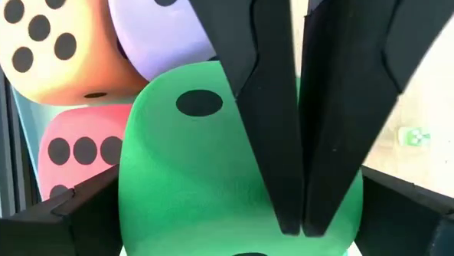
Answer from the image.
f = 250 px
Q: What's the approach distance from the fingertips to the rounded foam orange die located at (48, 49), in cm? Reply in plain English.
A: Ignoring sideways offset, the rounded foam orange die located at (48, 49) is ahead of the fingertips along the approach axis by 5.5 centimetres.
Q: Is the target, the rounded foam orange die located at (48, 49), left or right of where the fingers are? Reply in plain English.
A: To line up with the rounded foam orange die located at (48, 49), the gripper must shift left.
